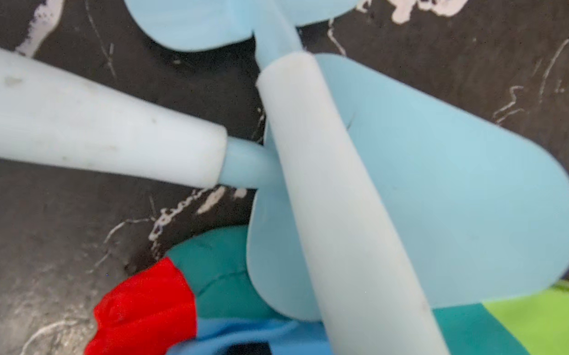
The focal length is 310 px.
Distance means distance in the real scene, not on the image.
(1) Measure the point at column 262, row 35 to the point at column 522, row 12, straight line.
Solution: 103 millimetres
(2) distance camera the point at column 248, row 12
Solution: 86 millimetres
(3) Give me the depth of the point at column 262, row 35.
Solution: 84 millimetres
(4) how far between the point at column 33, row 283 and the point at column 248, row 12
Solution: 94 millimetres
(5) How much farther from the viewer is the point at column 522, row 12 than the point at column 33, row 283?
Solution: 45 millimetres
